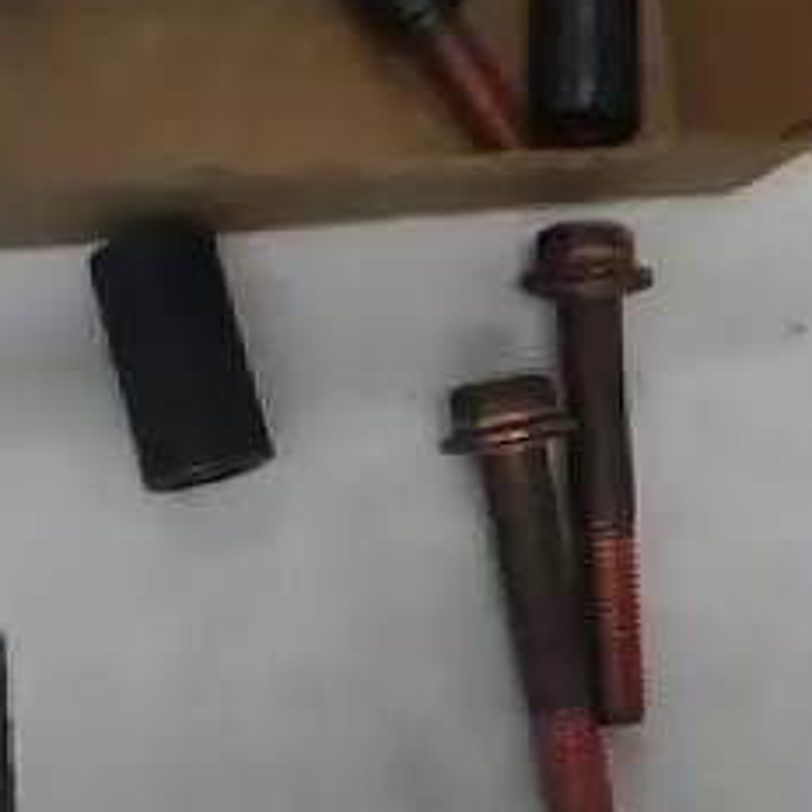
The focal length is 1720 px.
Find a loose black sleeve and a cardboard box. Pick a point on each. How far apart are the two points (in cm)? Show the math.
Loose black sleeve: pixel (183, 355), depth ≈ 23.2 cm
Cardboard box: pixel (302, 183), depth ≈ 22.7 cm
Gap in the image plane ≈ 2.8 cm
Depth gap = 23.2 - 22.7 = 0.5 cm
Straight-line distance = √(gap in the image plane² + depth gap²) = √(2.8² + 0.5²) = 2.8 cm
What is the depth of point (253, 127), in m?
0.26
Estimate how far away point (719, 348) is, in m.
0.28
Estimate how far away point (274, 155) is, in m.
0.26
